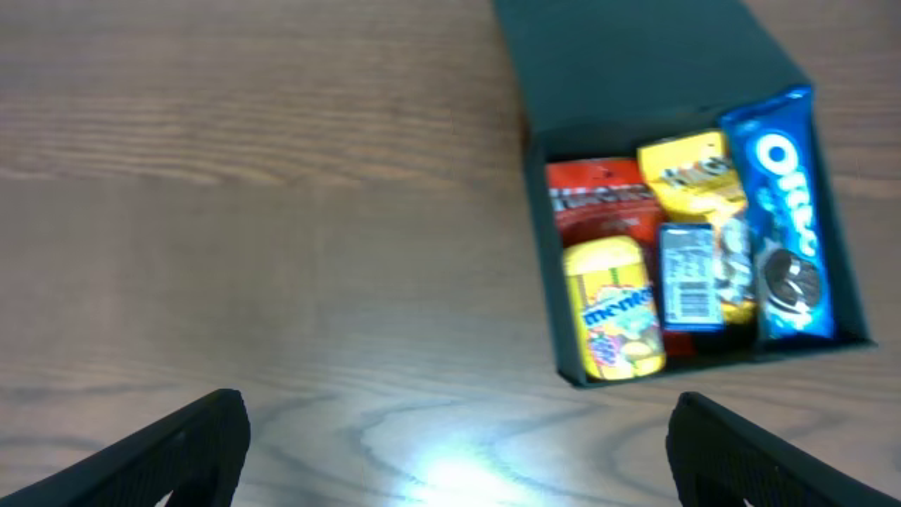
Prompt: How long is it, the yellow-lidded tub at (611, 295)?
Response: 9.1 cm.

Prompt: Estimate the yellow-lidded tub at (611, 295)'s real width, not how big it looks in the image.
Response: 5.3 cm.

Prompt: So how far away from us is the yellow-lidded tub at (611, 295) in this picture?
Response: 29.9 cm.

